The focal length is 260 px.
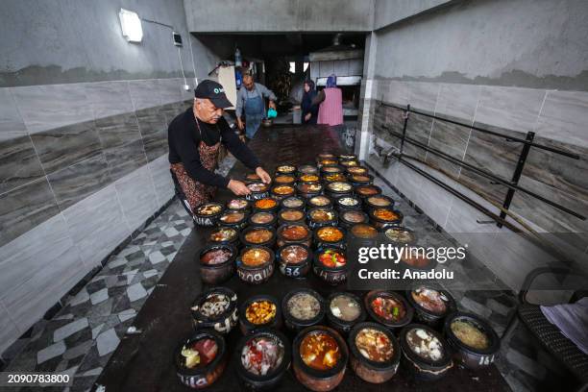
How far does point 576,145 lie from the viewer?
2199mm

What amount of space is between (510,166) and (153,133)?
536cm

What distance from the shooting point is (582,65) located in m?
2.16

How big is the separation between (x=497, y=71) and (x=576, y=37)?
759 mm

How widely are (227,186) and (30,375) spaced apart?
2.35 meters

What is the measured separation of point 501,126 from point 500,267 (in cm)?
168

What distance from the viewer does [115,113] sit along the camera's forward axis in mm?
3732

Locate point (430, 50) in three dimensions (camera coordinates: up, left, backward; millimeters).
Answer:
(2361, -2220, -4176)

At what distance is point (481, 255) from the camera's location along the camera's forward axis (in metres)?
3.38

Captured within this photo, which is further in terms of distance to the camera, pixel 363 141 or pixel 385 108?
pixel 363 141

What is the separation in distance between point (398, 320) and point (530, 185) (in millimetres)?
2432

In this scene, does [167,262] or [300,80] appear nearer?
[167,262]

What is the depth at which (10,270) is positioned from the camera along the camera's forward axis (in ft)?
7.84

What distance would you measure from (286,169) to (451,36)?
3.10 meters

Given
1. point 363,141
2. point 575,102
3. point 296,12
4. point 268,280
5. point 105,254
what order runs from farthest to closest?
1. point 363,141
2. point 296,12
3. point 105,254
4. point 575,102
5. point 268,280

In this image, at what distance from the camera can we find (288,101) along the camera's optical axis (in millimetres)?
15703

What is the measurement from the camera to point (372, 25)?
235 inches

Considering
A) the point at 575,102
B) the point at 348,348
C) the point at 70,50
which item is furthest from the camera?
the point at 70,50

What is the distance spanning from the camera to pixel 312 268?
5.37 ft

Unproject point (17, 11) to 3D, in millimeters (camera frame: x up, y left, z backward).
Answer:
(1751, 2615, -2438)

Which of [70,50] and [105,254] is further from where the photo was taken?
[105,254]

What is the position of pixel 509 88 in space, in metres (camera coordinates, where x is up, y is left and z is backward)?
(1.17, -2.35, -2.80)

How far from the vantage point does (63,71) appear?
2.93 m
